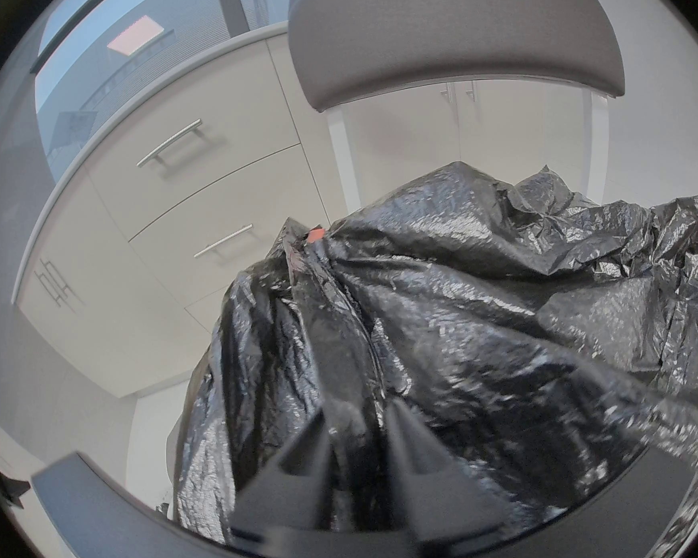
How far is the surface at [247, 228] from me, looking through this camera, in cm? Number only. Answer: 40.1
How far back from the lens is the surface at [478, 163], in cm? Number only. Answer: 43.3
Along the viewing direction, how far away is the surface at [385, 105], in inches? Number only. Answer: 13.0
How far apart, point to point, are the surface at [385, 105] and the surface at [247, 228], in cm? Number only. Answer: 36.4
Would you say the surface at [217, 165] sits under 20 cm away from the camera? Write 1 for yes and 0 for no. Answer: 0
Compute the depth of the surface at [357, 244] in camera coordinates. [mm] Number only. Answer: 124
